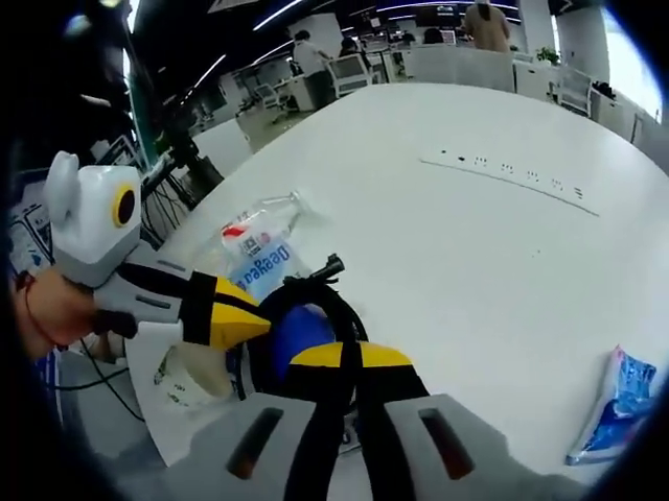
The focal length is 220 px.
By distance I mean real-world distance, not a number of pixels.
The Euclidean distance from the spot at pixel x=481, y=339 to the spot at pixel x=365, y=114 measures 550 mm.
The Euclidean distance from the spot at pixel x=484, y=236 to the spot at pixel x=488, y=275 measures 45 mm.
The Euclidean distance from the spot at pixel x=486, y=159 to the spot at pixel x=453, y=132 measures 108 mm.
The distance from the camera to the spot at pixel x=365, y=114 is 499 mm.
